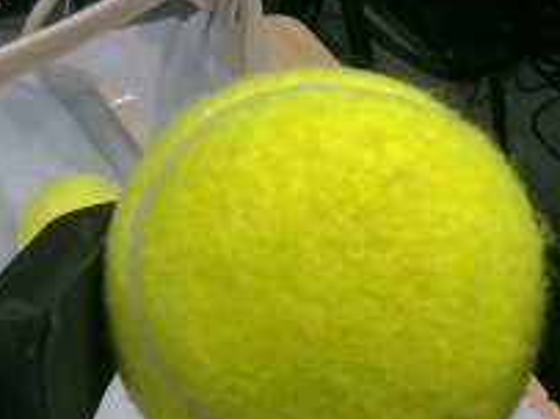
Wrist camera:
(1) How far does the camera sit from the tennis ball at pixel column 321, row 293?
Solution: Approximately 7.0 cm
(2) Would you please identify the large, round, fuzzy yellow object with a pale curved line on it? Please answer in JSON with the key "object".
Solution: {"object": "tennis ball"}
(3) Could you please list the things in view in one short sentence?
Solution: There are two yellow balls, a dark gripper-like part, some pale wood-coloured pieces, a pale bluish-grey surface and dark cables.
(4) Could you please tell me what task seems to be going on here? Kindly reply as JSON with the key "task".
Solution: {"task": "picking up or holding a tennis ball with a gripper"}
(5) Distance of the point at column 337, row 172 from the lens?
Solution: Approximately 7.2 cm
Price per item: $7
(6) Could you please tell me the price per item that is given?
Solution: $7 per item
